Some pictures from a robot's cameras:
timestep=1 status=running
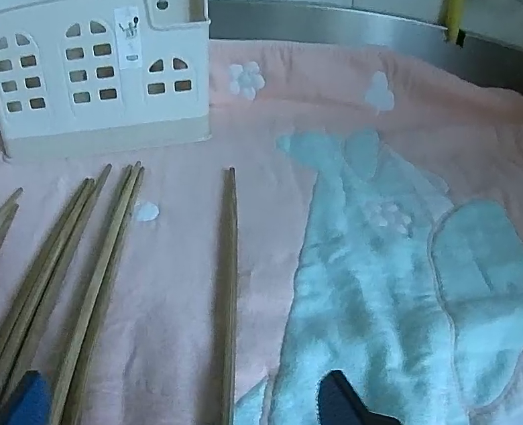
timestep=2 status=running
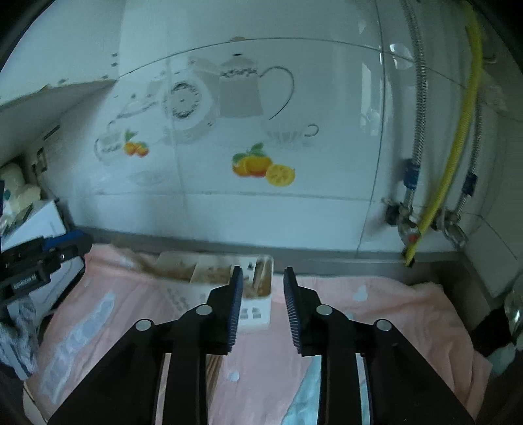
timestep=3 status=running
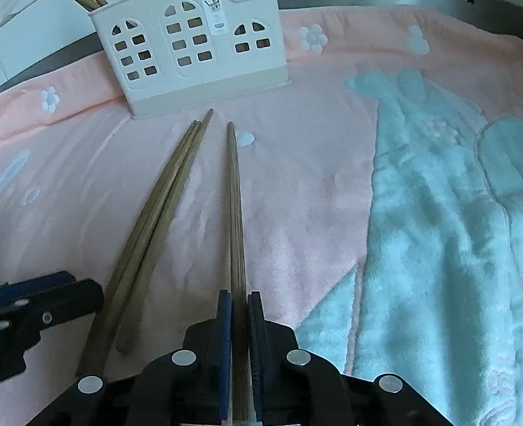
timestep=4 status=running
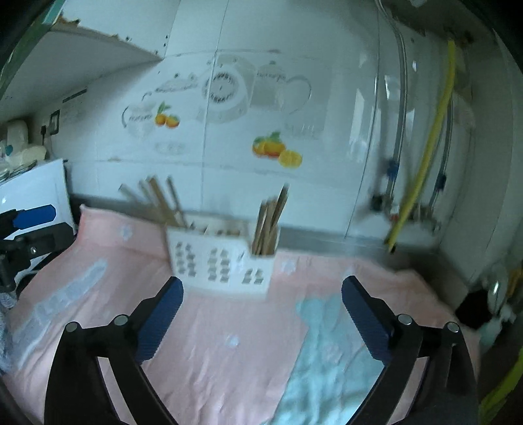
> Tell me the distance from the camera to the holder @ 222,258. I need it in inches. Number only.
13.0
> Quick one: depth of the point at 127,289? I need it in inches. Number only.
13.1
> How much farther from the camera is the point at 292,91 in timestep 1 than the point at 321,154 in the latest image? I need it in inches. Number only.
2.2
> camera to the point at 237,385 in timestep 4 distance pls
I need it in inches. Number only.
8.5
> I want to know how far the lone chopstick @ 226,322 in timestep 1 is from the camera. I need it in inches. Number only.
7.9
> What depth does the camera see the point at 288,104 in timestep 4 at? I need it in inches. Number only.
13.1
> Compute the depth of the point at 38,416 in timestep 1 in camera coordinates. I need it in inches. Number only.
3.3
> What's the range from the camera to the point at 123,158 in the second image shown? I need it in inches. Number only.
12.9
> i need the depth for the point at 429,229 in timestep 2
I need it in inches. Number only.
12.0
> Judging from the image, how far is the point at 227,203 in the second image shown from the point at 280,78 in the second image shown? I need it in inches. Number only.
8.8
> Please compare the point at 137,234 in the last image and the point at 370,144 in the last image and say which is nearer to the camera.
point at 370,144 in the last image
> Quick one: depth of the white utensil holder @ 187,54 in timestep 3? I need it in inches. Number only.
10.8
